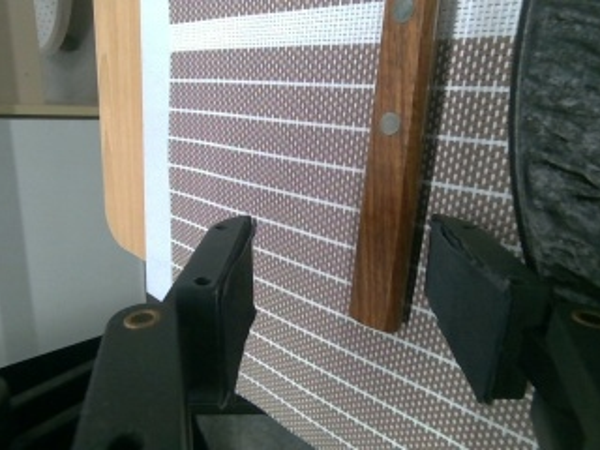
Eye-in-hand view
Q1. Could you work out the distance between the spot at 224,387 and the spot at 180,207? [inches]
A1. 5.4 in.

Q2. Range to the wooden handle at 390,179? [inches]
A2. 4.3 in.

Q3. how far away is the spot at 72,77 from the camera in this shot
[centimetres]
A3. 164.1 cm.

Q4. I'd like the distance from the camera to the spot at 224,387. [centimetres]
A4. 7.4 cm.

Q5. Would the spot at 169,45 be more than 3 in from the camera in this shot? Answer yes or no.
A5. Yes.

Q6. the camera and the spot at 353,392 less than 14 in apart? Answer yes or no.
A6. Yes.

